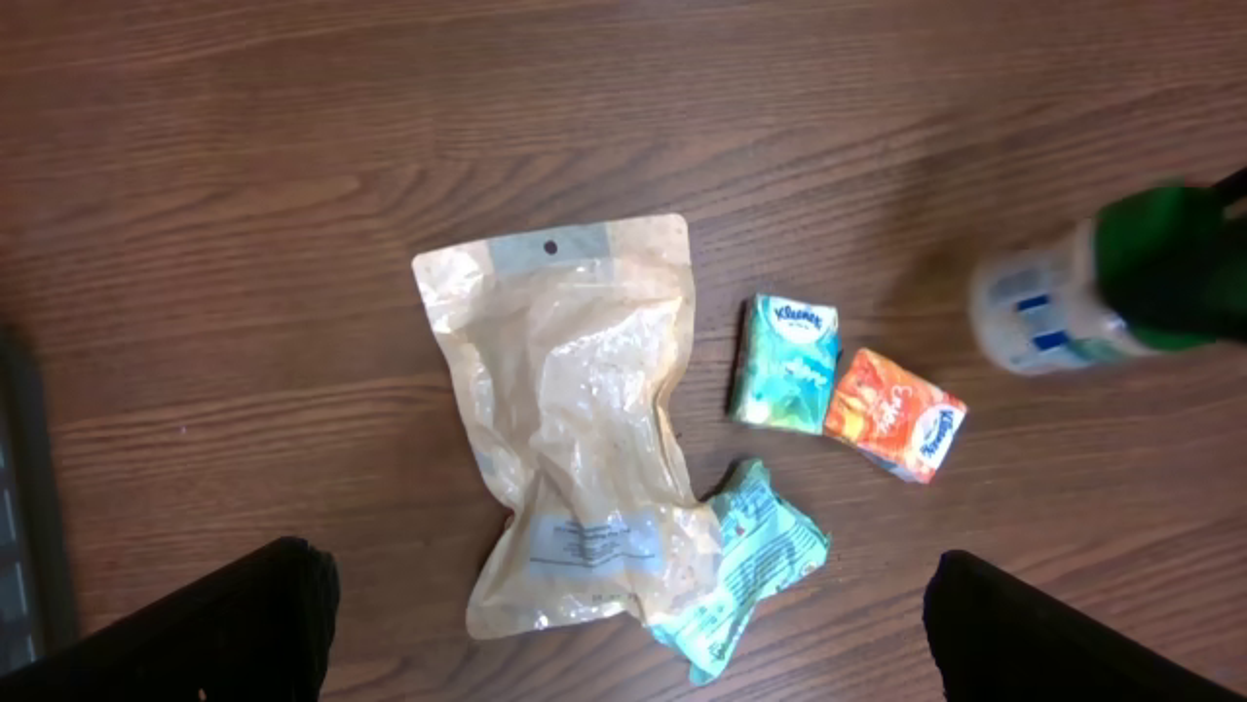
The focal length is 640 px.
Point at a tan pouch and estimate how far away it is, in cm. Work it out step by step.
Position in the image: (575, 439)
Edge pixels: (547, 230), (595, 619)
Size in the image = √((595 - 547)² + (619 - 230)²) = 392 px
Physical size ≈ 21.4 cm
Depth = focal length · physical size / size in the image = 640 · 21.4 / 392 = 34.9 cm
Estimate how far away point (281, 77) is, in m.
0.373
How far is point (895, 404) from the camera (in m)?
0.366
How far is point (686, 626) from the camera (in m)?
0.357
